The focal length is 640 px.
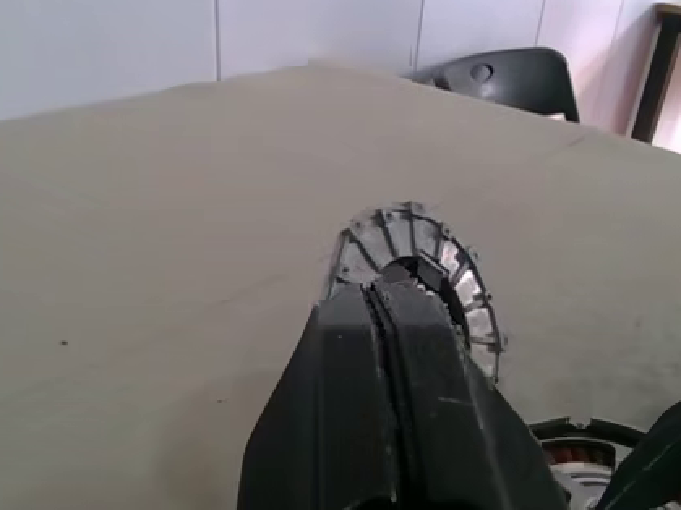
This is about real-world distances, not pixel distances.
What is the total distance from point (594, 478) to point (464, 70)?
2.811 ft

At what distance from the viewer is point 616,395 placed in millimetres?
293

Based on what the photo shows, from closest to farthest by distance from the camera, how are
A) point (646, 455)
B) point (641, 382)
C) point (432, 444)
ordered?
point (432, 444)
point (646, 455)
point (641, 382)

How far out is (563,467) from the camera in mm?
239

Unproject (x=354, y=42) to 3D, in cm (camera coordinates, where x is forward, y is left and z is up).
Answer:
(87.1, -1.7, 29.2)

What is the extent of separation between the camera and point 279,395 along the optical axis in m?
0.073

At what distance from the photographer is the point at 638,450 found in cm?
20.0

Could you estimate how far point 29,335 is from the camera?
29.7 cm

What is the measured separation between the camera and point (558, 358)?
316 millimetres

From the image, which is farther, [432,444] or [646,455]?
[646,455]

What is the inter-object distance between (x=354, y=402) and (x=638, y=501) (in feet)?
0.544

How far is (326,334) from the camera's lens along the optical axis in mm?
74

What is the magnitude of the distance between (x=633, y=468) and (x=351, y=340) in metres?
0.159

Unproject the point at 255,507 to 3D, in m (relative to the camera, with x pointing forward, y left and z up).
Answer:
(0.064, 0.009, -0.026)

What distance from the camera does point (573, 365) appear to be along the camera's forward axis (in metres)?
0.311

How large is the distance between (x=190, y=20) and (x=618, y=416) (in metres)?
0.598

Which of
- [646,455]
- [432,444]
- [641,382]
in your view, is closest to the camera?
[432,444]

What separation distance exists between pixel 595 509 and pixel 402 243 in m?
0.107

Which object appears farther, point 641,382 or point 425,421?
point 641,382

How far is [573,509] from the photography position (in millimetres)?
208

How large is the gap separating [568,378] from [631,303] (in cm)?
9.2

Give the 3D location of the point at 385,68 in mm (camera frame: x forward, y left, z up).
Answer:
(929, -63, 272)
